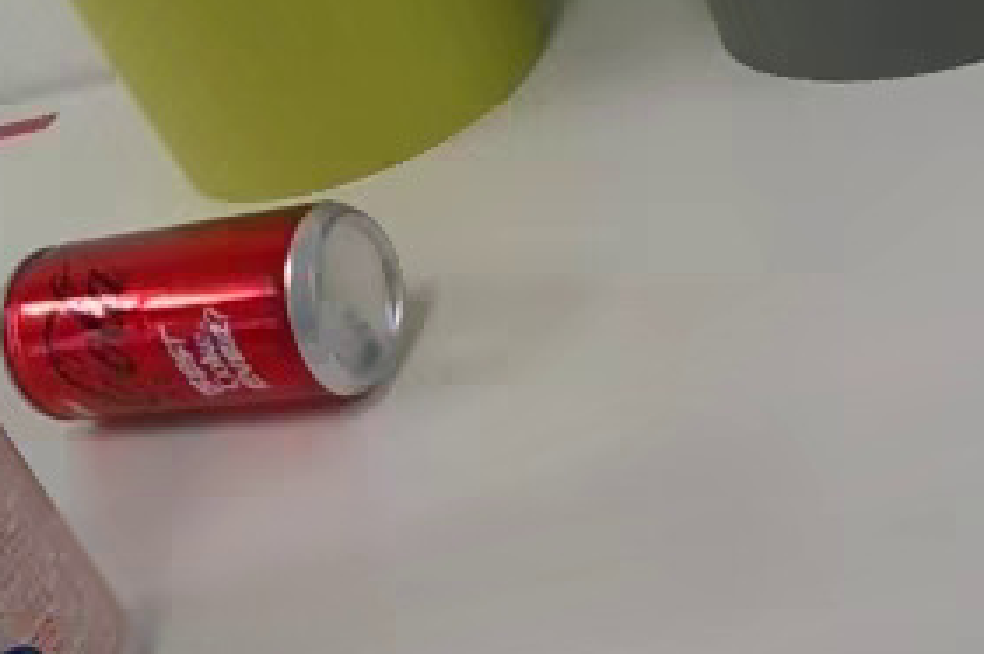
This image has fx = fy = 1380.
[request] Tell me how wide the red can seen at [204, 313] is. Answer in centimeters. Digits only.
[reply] 5.3
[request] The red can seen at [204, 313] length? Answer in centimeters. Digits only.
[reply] 11.3
